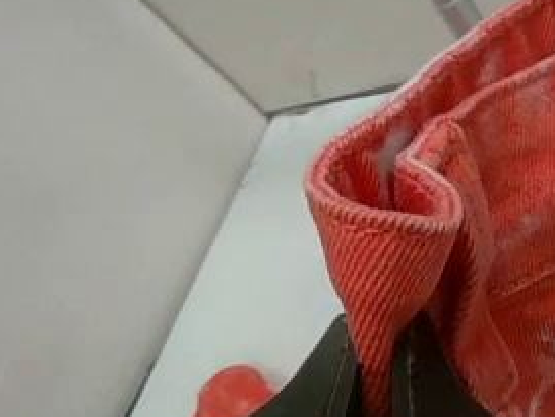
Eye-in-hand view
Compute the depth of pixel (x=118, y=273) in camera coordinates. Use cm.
Its depth is about 98.4 cm.
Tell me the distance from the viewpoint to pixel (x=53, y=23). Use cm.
Looks like 93.6 cm.
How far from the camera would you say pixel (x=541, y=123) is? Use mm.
Looks like 153 mm.
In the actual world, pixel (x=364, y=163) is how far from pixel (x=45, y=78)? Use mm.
Close to 845 mm.
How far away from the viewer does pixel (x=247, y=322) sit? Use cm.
Approximately 90.2 cm.
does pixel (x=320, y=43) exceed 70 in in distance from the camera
no
